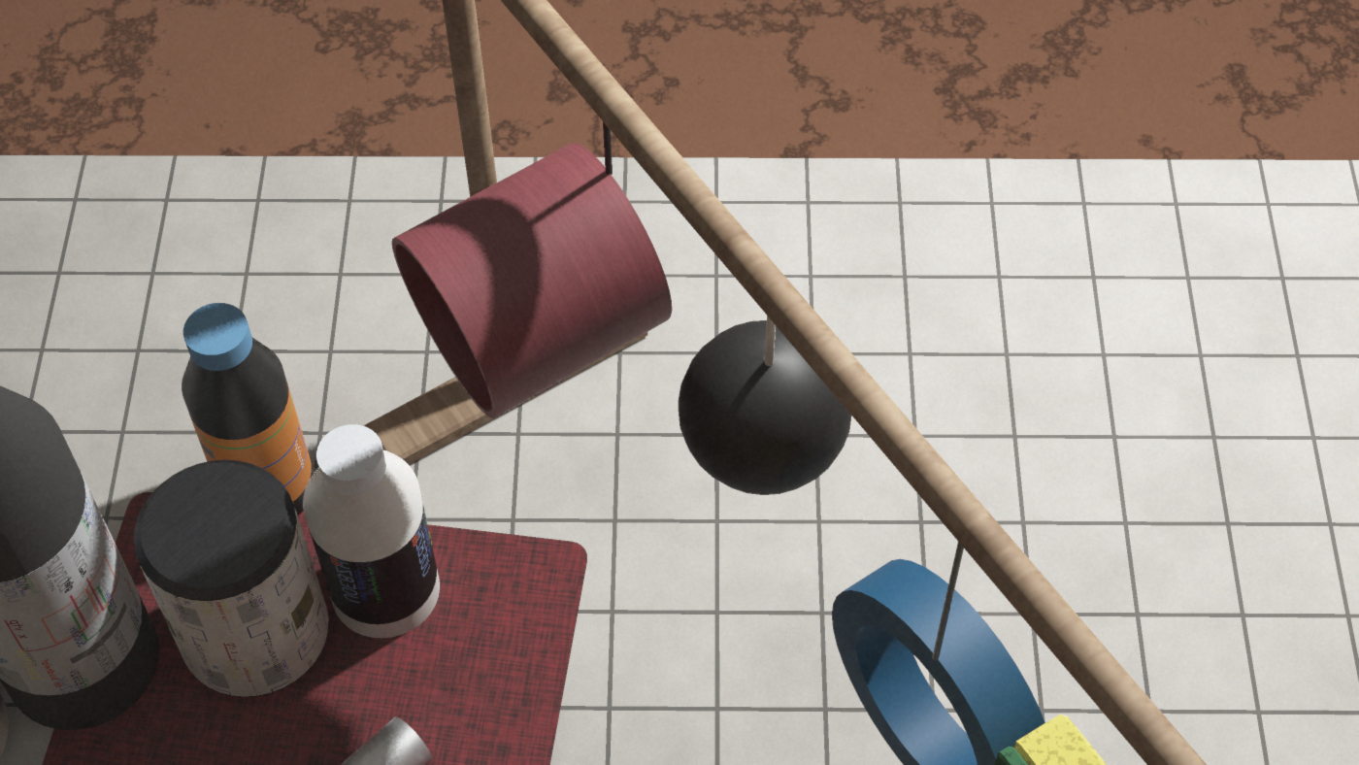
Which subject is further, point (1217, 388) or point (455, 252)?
point (1217, 388)

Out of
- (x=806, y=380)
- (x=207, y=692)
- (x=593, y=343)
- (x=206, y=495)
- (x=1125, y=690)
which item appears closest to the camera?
(x=1125, y=690)

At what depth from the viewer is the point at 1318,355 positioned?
1118 millimetres

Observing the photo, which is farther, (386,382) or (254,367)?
(386,382)

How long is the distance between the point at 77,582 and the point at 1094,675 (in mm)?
482

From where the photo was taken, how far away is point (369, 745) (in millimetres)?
965

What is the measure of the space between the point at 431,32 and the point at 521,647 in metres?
1.357

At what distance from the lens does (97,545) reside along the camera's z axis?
0.913 m

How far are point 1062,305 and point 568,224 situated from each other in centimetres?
42.9

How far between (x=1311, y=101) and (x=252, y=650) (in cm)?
157.6

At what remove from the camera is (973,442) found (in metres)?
1.087

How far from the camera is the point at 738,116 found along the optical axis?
86.15 inches

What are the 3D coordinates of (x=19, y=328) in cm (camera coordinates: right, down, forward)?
(-36.6, -3.0, 113.1)

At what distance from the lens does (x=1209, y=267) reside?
1.151 meters

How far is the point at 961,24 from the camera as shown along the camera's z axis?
2.261 meters

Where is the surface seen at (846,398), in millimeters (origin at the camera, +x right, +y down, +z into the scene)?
(56, 5, 687)

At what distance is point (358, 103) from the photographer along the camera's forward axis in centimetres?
220.0
